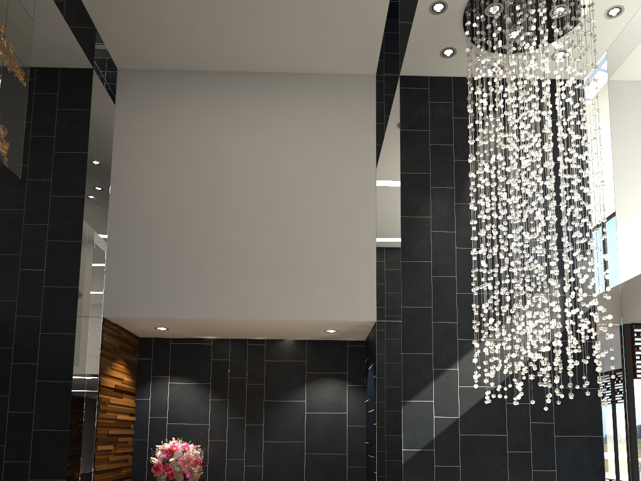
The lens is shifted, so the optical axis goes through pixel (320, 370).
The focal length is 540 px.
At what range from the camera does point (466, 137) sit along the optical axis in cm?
667

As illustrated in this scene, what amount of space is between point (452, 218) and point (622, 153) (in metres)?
2.30

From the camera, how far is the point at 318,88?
264 inches

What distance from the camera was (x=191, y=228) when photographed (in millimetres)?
6463

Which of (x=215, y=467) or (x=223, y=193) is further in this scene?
(x=215, y=467)

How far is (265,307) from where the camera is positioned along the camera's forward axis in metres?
6.36

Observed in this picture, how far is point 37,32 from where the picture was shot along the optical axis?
6.11 metres

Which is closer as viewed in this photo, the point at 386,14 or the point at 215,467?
the point at 386,14

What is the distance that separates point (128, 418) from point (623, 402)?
242 inches

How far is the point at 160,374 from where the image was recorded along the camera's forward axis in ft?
24.7

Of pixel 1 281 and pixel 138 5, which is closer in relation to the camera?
pixel 138 5

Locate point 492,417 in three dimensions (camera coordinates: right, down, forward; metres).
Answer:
(2.00, 0.55, 6.26)

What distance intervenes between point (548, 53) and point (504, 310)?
308 cm

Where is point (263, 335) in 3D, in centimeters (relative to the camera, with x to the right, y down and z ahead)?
(-78, -47, 735)

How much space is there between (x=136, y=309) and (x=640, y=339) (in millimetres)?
5959

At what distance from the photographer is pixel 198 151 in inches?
259

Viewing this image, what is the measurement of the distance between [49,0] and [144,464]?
17.9ft

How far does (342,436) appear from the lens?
7.48m

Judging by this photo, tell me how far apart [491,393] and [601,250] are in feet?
6.65

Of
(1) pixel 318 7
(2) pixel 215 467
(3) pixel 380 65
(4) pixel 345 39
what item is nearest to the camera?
(1) pixel 318 7

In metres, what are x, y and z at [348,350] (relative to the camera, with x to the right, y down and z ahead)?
(0.40, -0.28, 7.63)

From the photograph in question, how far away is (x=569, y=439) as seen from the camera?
20.5 ft

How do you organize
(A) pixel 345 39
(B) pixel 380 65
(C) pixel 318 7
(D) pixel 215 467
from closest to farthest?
(C) pixel 318 7
(A) pixel 345 39
(B) pixel 380 65
(D) pixel 215 467
